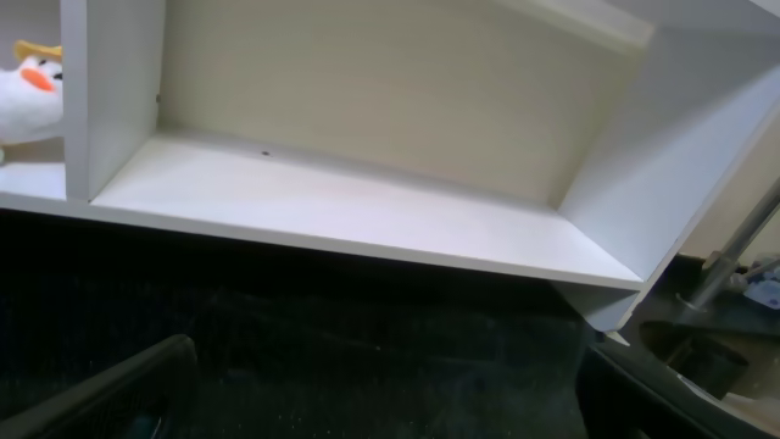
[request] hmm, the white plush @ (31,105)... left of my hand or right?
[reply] Left
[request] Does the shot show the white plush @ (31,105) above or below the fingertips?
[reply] Above
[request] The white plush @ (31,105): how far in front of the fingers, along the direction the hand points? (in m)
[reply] 0.186 metres
